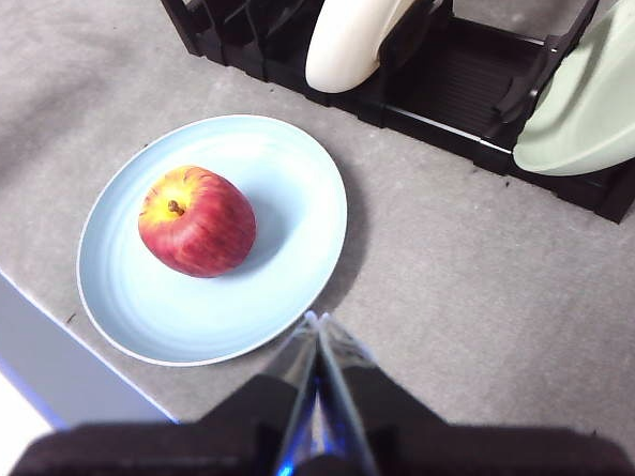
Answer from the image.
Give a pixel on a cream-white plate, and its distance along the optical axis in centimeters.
(360, 30), 27.6 centimetres
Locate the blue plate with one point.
(278, 196)
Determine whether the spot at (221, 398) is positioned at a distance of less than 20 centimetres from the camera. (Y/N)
N.
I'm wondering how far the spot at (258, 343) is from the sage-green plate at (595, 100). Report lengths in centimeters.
27.7 centimetres.
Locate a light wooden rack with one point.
Not in view.
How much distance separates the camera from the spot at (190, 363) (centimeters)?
30.3 centimetres.
